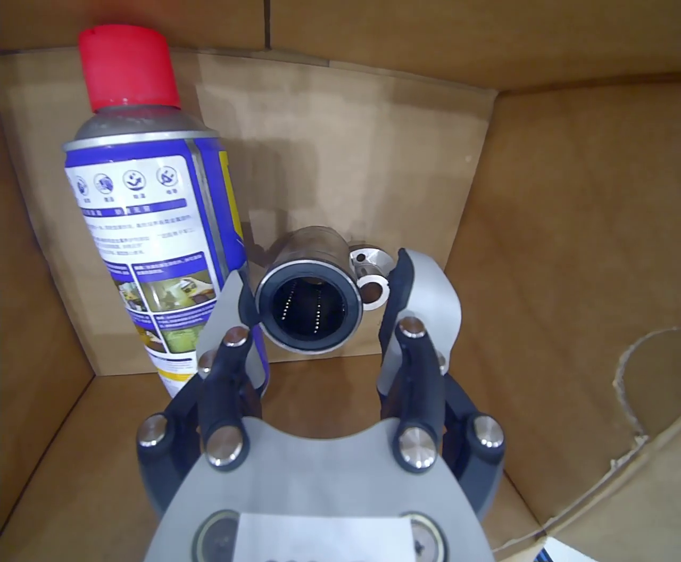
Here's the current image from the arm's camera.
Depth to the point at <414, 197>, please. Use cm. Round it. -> The depth is 17 cm.
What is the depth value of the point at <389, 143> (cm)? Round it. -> It's about 15 cm away.
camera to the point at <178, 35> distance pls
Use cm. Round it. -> About 10 cm from the camera.
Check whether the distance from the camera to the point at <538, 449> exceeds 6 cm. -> yes
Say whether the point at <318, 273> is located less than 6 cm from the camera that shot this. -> no
